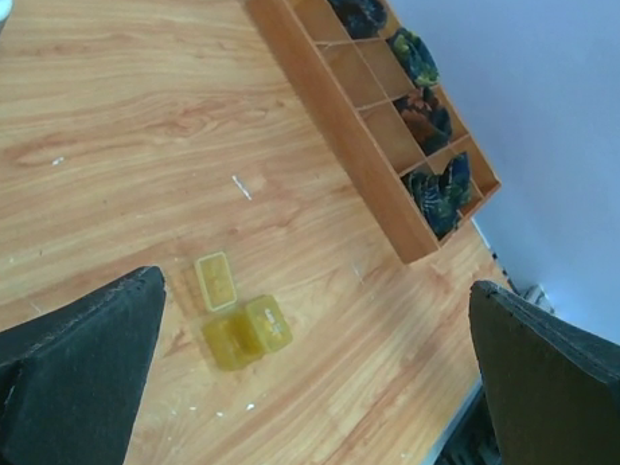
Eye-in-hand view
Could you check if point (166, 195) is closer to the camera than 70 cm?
Yes.
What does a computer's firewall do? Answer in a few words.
Blocks unwanted network traffic
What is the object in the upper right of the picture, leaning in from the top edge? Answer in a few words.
A wooden tray with compartments
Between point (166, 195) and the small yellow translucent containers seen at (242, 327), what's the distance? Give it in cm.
11.9 cm.
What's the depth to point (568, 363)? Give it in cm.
8.8 cm.
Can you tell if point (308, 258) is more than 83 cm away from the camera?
No.
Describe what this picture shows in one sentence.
Between two dark gripper fingers, a few small yellow translucent pieces sit on a wood-grain table, with a divided wooden box holding dark crumpled items at the upper right.
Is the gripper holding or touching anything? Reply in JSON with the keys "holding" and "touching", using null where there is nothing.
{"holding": null, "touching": null}
